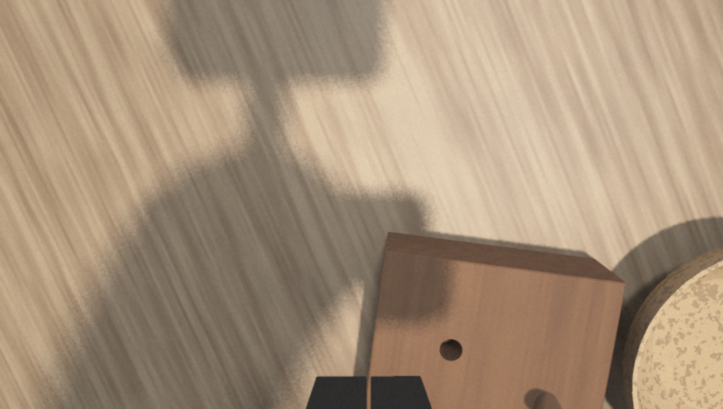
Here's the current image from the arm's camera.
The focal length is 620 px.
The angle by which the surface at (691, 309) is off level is 0°.
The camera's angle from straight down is 9°.
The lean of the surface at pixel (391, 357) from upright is 90°.
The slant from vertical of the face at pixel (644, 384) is 46°.
